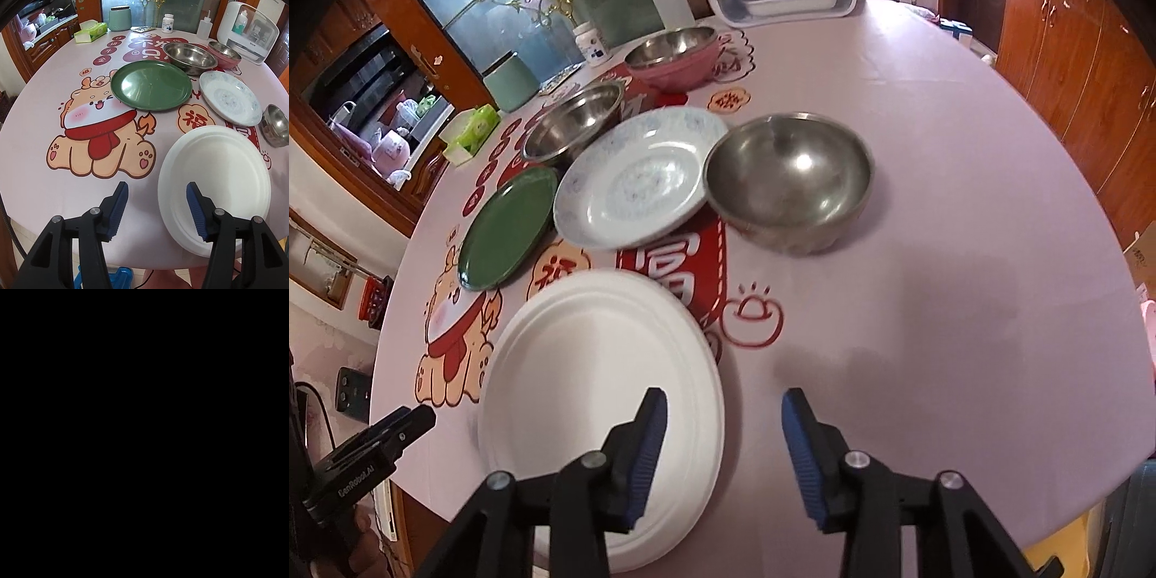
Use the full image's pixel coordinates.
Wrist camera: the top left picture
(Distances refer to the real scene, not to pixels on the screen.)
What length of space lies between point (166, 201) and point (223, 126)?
196mm

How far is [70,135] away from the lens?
237 millimetres

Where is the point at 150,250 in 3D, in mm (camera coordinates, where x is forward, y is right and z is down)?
(157, 6, 156)

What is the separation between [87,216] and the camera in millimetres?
70

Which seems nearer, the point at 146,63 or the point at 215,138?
the point at 215,138

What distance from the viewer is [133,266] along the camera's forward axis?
0.473 ft

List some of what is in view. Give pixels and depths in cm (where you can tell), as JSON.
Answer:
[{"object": "small steel bowl", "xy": [277, 124]}, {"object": "squeeze bottle", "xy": [204, 27]}, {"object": "green jar", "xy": [119, 17]}, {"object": "blue-patterned white plate", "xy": [229, 95], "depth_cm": 28.4}, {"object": "large steel bowl", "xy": [189, 56], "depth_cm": 33.9}, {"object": "pill bottle", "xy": [168, 23]}]

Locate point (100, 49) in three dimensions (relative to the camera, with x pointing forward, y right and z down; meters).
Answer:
(0.389, -0.164, -0.343)

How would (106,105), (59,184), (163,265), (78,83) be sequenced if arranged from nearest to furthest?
(163,265) → (59,184) → (106,105) → (78,83)

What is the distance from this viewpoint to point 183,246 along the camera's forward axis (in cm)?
14.3

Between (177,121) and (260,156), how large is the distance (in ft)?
0.618

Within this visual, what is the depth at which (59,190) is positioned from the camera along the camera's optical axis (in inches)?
7.55

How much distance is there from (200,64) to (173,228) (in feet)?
1.349

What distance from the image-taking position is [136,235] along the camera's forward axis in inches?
6.59

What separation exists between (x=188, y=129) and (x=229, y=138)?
0.270 ft

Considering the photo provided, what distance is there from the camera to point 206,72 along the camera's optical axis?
0.928 feet

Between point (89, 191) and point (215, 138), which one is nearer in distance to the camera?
point (89, 191)

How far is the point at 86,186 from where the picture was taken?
0.198 m
